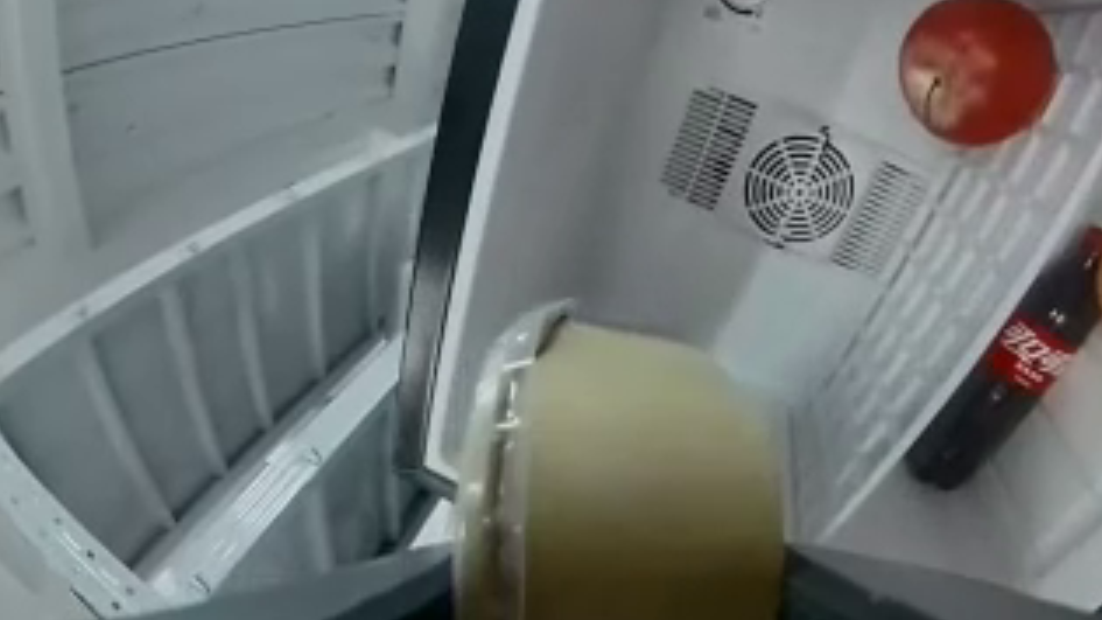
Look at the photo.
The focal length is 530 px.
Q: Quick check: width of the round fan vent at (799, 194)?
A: about 0.08 m
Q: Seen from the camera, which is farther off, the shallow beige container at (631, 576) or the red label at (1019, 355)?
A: the red label
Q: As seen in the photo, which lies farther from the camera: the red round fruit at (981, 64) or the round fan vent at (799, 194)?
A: the round fan vent
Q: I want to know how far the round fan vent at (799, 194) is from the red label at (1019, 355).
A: about 0.20 m
